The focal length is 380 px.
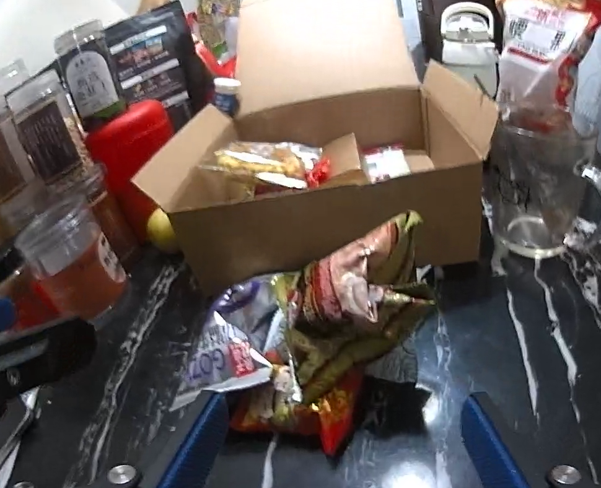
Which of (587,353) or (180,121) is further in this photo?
(180,121)

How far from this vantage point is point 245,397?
20.5cm

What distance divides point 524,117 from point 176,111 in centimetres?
42.0

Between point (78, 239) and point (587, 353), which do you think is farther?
point (78, 239)

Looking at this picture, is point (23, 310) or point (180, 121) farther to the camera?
point (180, 121)

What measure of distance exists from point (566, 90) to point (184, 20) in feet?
1.58

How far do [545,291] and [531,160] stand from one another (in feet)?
0.32

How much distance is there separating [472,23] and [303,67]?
34.7cm

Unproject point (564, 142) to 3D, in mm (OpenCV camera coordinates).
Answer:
(170, -74, 201)

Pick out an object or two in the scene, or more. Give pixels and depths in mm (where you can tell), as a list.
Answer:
- glass mug [544, 192]
- tall snack bag [544, 49]: 321 mm
- open cardboard box [328, 229]: 270 mm
- purple bag [222, 359]: 206 mm

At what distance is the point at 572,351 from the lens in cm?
19.1

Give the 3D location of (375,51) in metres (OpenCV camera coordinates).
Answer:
(0.089, -0.252, 0.444)

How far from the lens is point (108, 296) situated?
1.079 ft

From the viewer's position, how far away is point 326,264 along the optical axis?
0.593 ft

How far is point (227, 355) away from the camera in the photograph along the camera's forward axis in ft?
0.68

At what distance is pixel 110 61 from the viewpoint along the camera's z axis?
1.118ft

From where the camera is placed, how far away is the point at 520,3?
0.33 metres

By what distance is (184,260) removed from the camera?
387mm
